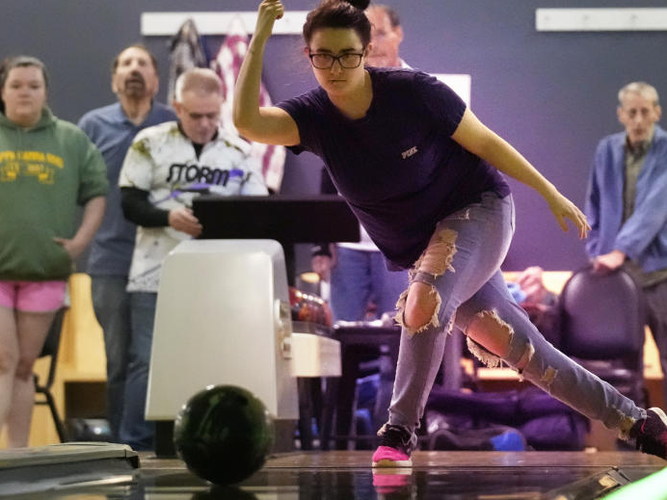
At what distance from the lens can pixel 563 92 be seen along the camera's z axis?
50.6ft

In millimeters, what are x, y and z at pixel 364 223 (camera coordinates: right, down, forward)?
(79, -65, 6141)

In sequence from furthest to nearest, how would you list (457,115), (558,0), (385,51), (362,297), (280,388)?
(558,0) > (362,297) > (385,51) > (280,388) > (457,115)

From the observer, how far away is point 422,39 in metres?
15.6

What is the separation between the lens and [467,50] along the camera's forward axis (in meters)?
15.5

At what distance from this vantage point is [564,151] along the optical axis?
15375mm

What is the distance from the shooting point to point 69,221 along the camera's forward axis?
30.4ft

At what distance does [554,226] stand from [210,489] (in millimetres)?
10662

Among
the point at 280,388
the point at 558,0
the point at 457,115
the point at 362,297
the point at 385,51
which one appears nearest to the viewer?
the point at 457,115

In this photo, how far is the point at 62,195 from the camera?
30.1 ft

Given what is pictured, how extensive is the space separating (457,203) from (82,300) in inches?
348

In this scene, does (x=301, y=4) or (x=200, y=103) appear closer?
(x=200, y=103)

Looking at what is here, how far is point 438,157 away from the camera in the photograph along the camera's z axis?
5.99m

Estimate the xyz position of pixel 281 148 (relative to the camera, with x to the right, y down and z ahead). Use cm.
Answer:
(-31, -61, 1479)

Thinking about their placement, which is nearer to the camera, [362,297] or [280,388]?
[280,388]

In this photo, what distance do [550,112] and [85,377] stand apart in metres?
3.45

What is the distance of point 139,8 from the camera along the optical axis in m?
15.8

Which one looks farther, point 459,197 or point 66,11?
point 66,11

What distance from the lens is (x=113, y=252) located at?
33.6 feet

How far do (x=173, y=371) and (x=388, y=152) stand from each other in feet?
6.23

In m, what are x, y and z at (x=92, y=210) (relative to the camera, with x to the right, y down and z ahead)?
(-0.93, -0.15, 9.41)

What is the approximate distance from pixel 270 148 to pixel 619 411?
28.5 feet

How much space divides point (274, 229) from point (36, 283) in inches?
42.2
